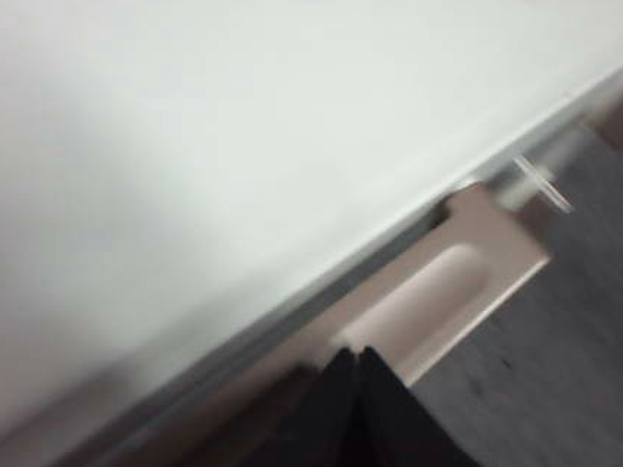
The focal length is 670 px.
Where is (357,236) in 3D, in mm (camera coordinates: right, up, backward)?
(9, -1, -130)

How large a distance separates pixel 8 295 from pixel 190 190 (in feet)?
0.11

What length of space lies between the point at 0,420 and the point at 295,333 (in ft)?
0.16

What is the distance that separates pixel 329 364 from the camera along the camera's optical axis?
0.376ft

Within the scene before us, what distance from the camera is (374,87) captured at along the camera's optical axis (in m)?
0.15

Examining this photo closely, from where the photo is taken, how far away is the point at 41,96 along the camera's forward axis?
12.9cm

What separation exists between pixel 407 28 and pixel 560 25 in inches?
1.77

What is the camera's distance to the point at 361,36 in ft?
0.51

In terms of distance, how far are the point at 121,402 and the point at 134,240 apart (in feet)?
0.09

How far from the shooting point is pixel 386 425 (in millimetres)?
91

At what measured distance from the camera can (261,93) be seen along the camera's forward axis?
14.0cm

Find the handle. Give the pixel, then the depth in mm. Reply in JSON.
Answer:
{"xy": [458, 285], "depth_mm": 141}

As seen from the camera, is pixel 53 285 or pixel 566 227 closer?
pixel 53 285

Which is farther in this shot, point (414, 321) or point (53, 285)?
point (414, 321)

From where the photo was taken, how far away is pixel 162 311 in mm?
114

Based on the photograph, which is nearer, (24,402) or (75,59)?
(24,402)

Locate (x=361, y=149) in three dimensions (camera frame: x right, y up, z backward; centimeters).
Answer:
(1.0, 1.8, -13.8)

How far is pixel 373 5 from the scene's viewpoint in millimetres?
161
